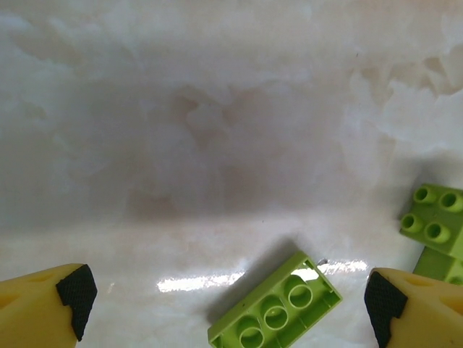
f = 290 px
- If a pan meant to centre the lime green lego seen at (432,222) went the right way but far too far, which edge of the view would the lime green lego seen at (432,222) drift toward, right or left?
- Left.
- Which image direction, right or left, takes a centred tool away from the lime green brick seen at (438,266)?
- Left.
